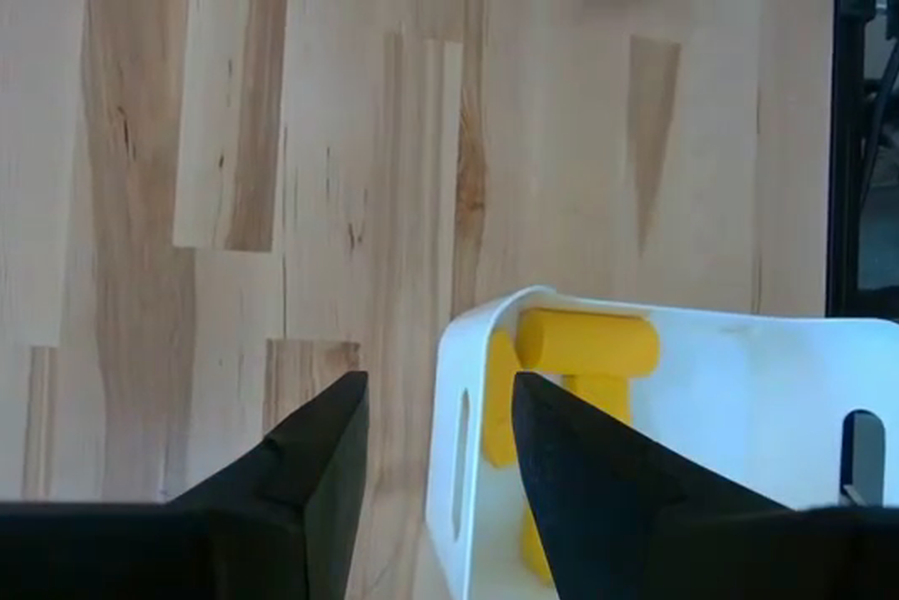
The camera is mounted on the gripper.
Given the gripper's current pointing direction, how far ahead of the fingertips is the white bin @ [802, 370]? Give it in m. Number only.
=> 0.142
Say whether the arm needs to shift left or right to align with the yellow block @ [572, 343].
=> right
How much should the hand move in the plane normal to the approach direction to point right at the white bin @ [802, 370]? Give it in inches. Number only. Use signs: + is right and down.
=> +7.4, +2.5
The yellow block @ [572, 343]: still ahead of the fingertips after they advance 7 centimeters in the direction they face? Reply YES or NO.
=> YES
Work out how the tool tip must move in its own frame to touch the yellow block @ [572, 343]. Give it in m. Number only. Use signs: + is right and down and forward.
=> +0.069, +0.045, +0.131
